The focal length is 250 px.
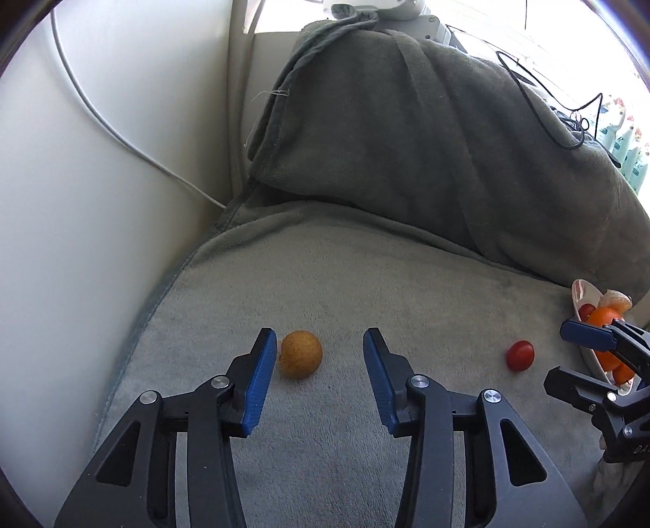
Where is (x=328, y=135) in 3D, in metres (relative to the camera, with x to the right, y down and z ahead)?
(0.007, -0.114, 0.190)

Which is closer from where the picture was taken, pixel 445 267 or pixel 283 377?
pixel 283 377

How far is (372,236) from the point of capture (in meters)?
0.235

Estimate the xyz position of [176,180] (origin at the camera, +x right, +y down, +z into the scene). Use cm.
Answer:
(-11.1, -6.9, 16.1)

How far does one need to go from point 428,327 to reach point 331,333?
74 millimetres

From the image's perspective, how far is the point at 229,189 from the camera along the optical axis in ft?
0.769

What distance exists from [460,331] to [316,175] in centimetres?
17.7

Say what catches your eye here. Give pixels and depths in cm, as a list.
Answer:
- tan-orange small fruit (301, 354): 12.8 cm

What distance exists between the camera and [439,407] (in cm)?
6.1

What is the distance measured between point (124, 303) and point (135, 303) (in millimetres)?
12

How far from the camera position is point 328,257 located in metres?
0.207

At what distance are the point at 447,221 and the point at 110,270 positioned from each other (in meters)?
0.286

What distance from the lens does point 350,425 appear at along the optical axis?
117mm

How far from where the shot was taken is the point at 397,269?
0.208 m

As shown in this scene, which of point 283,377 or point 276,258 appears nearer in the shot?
point 283,377

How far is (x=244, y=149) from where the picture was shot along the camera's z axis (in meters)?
0.224

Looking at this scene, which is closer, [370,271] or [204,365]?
[204,365]

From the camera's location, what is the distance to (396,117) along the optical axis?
17.3cm
